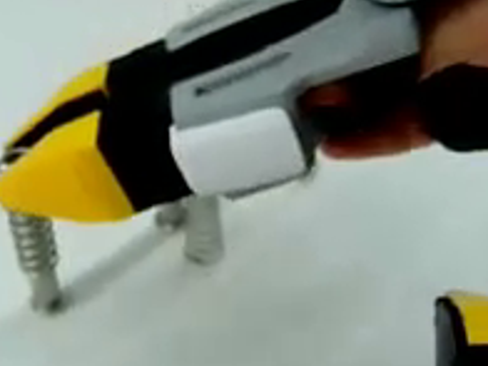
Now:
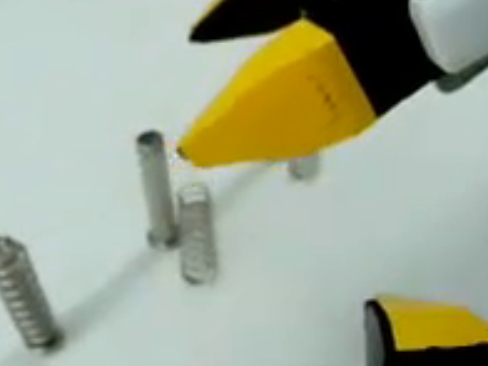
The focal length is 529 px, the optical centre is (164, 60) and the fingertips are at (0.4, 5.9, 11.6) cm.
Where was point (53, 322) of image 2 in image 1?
[59, 286]
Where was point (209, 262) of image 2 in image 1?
[216, 244]
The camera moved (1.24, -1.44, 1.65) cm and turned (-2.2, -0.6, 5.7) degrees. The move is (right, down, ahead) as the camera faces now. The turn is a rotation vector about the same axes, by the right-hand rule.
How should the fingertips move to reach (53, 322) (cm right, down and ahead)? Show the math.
In image 1: (59, 286)
Lens distortion: too large to triangulate
Estimated depth ≈ 18.6 cm
Right of the camera ≈ -4.4 cm
Down from the camera ≈ 10.3 cm
Offset = (right, down, depth) - fingertips = (-4.4, 10.3, 18.6) - (0.4, 5.9, 11.6) = (-4.8, 4.4, 7.0) cm
Between the fingers? no
